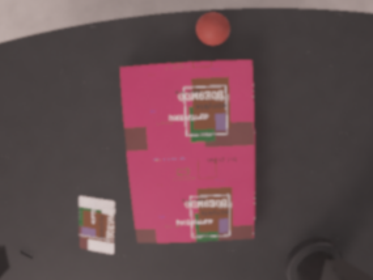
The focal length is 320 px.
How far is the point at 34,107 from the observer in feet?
1.34

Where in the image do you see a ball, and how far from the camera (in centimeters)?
(212,27), 34.5 centimeters

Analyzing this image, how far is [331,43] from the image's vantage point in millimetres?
379

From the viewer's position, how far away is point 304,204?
420 millimetres

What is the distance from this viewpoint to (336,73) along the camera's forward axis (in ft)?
1.27

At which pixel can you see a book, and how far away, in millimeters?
(190, 149), 388 millimeters

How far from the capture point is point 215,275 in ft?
1.46

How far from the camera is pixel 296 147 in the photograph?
406 mm

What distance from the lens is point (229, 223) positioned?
403 mm

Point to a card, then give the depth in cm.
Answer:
[97,224], 43.5 cm

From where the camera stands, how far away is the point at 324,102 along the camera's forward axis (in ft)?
1.29
